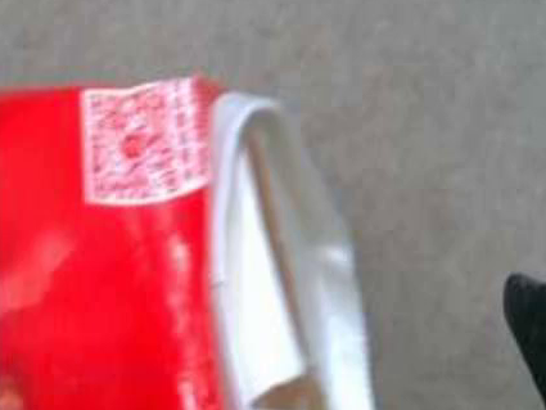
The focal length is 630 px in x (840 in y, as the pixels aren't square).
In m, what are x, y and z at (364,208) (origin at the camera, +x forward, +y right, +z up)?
(0.209, 0.028, -0.001)

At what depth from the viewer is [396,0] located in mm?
255

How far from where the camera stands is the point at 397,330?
0.640 ft

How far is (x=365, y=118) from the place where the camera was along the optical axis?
0.225 m

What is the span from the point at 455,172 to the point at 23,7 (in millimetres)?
151

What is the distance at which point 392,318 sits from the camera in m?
0.196

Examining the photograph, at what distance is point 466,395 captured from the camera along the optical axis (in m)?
0.195

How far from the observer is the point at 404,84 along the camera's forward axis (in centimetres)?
23.8

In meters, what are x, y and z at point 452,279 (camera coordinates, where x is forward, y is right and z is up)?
(0.211, 0.057, -0.018)

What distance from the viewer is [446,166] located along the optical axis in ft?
0.754

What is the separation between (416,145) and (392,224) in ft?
0.094

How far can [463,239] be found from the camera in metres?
0.219

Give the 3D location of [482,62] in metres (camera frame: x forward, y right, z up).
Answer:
(0.259, 0.079, 0.040)

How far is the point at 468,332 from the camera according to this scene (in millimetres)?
205

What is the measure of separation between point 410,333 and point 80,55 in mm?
120
